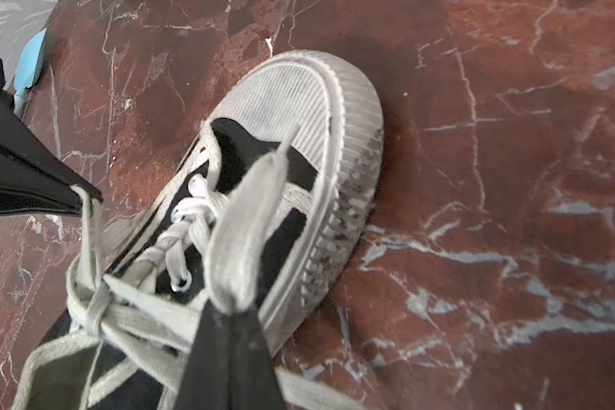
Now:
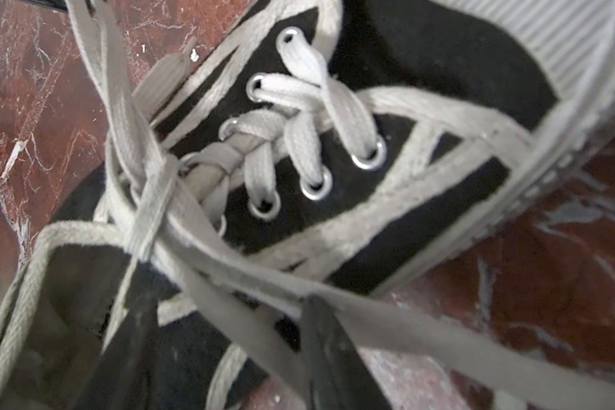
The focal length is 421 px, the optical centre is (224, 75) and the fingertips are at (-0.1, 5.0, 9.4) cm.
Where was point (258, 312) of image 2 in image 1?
[179, 358]
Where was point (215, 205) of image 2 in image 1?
[148, 289]
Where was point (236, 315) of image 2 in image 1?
[165, 362]
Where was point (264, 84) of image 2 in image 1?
[179, 207]
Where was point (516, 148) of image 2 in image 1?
[303, 201]
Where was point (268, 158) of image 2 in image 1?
[180, 248]
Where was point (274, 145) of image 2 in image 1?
[183, 239]
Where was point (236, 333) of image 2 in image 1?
[166, 376]
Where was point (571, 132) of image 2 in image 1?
[329, 187]
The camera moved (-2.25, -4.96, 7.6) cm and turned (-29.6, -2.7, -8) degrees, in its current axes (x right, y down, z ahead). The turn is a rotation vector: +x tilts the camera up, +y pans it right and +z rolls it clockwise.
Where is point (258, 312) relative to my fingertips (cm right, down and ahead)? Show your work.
Match in image 1: (179, 358)
Lens distortion: small
Without the rotation = (179, 358) rotated by (29.6, 2.7, 8) degrees = (187, 101)
Parallax in y = 101 - 312 = -211 px
Pixels from centre = 101 - 75 = 26 px
Depth = (focal length * move down - pixels from centre * move ahead) / parallax = (421 * (-4.96) - 26 * 7.6) / (-211) = (-2088.16 - 197.6) / (-211) = -2285.76 / (-211) = 10.8 cm
Right of the camera: about 0.9 cm
Down from the camera: about 5.6 cm
Offset = (right, down, depth) - fingertips = (0.9, 5.6, 10.8) - (-0.1, 5.0, 9.4) = (1.0, 0.6, 1.4) cm
Would the fingertips close on that exact spot? maybe
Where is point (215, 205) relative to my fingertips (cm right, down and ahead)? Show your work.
Match in image 1: (148, 289)
Lens distortion: small
Without the rotation = (148, 289) rotated by (29.6, 2.7, 8) degrees = (164, 46)
Parallax in y = 46 - 205 = -159 px
Pixels from centre = 46 - 75 = -29 px
Depth = (focal length * move down - pixels from centre * move ahead) / parallax = (421 * (-4.96) - (-29) * 7.6) / (-159) = (-2088.16 - (-220.4)) / (-159) = -1867.76 / (-159) = 11.7 cm
Right of the camera: about -0.2 cm
Down from the camera: about 3.4 cm
Offset = (right, down, depth) - fingertips = (-0.2, 3.4, 11.7) - (-0.1, 5.0, 9.4) = (-0.1, -1.6, 2.3) cm
Would the fingertips close on that exact spot? no
